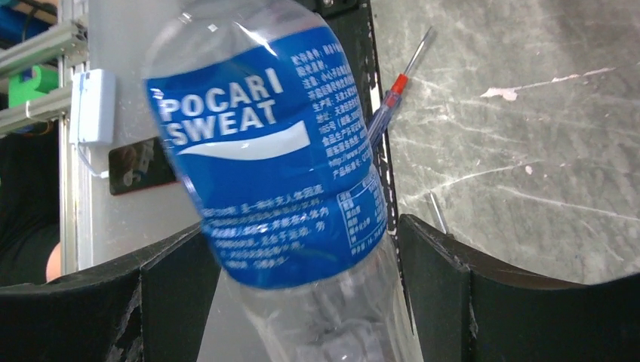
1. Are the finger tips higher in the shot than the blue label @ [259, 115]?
No.
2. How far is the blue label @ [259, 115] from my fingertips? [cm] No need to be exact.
8 cm in a straight line.
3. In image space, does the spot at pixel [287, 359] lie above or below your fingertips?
In the image, the spot at pixel [287, 359] is below the fingertips.
